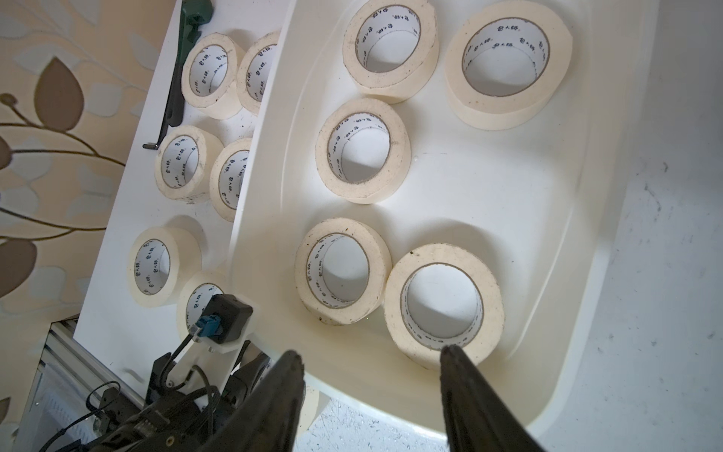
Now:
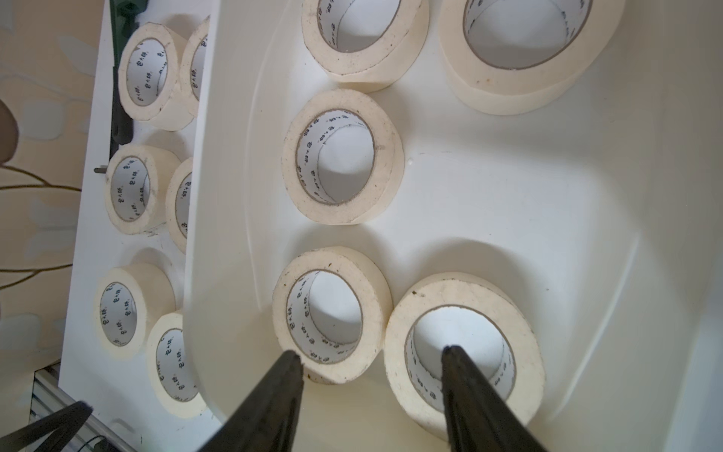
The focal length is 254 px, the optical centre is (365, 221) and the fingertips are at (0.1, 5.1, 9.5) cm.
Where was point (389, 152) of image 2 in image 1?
[401, 147]
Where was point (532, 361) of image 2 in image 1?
[496, 306]
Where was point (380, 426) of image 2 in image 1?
[375, 359]
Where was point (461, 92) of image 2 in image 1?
[457, 109]
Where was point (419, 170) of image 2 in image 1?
[422, 166]
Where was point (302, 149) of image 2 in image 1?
[333, 140]
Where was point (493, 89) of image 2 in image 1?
[480, 108]
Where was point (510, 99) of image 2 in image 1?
[492, 117]
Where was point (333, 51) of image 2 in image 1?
[365, 70]
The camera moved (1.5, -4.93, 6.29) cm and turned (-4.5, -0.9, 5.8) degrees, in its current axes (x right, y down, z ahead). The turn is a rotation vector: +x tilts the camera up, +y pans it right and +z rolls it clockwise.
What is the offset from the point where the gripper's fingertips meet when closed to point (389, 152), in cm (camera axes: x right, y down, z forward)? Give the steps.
In image 1: (401, 147)
Lens distortion: small, but non-square pixels can throw off triangulation
Depth ≈ 20.9 cm
Right of the camera ≈ 2.0 cm
Down from the camera ≈ -5.3 cm
Offset = (right, down, depth) - fingertips = (2.0, -5.3, 20.9) - (0.1, 5.1, 9.5) = (1.9, -10.4, 11.4) cm
Is that point where the fingertips would close? no
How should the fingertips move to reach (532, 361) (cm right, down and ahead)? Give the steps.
In image 1: (496, 306)
Lens distortion: small
Without the rotation = (496, 306) rotated by (4.5, 0.9, -5.8) degrees = (505, 271)
Parallax in y = 271 - 361 = -90 px
Pixels from centre = 271 - 221 = 50 px
Depth = (focal length · move down - pixels from centre · move ahead) / parallax = (254 · (-4.93) - 50 · 6.29) / (-90) = (-1252.22 - 314.5) / (-90) = -1566.72 / (-90) = 17.4 cm
Right of the camera ≈ 11.5 cm
Down from the camera ≈ 9.0 cm
Offset = (right, down, depth) - fingertips = (11.5, 9.0, 17.4) - (0.1, 5.1, 9.5) = (11.4, 3.9, 7.9) cm
Is that point where the fingertips would close? no
